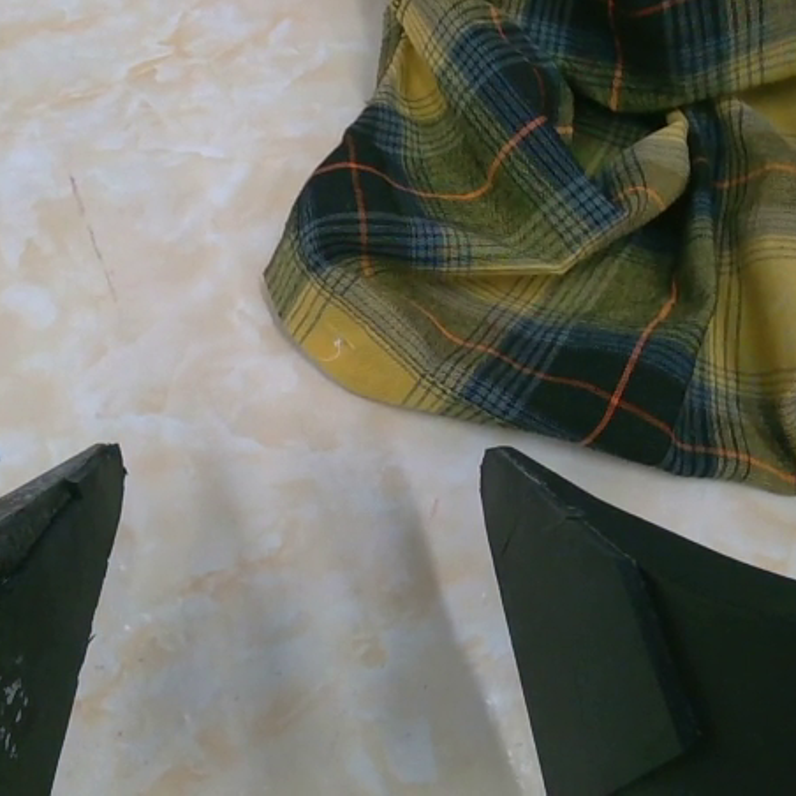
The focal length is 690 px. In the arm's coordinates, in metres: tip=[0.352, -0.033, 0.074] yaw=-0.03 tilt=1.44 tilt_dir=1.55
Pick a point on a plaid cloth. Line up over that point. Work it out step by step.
Plaid cloth: at (590, 228)
Going straight down, the gripper lands at: (312, 559)
Gap right in the picture ≈ 0.088 m
Gap up in the picture ≈ 0.092 m
Picture right, in the arm's axes = (cos(yaw), sin(yaw)) = (cos(-0.03), sin(-0.03)) = (1.000, -0.030)
Picture up, in the arm's axes = (-sin(yaw), cos(yaw)) = (0.030, 1.000)
Move = gap right × picture right + gap up × picture up = 0.088 × (1.000, -0.030) + 0.092 × (0.030, 1.000) = (0.091, 0.089) m
Goal = tip + move = (0.352, -0.033) + (0.091, 0.089) = (0.443, 0.056) m
Distance to move = √(0.091² + 0.089²) = 0.127 m
Lined up to begin with (within 0.02 m)? 0.127 ≥ 0.02, so no
